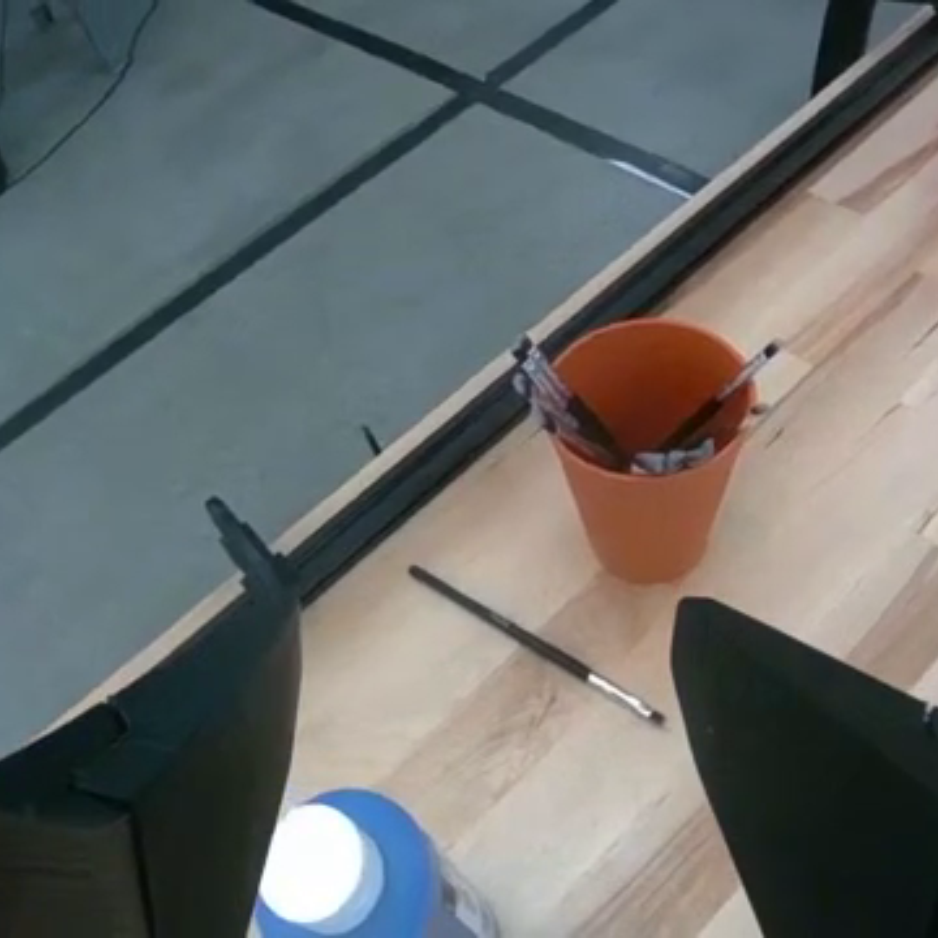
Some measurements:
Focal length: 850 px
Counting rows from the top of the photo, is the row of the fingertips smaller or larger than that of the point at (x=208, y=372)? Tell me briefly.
The row number is larger for the fingertips.
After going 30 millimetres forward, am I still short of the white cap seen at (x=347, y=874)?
yes
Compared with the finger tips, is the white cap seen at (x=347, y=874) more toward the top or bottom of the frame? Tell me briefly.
The white cap seen at (x=347, y=874) is nearer the bottom of the frame than the finger tips.
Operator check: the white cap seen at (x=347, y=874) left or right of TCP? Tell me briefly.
Should be left.
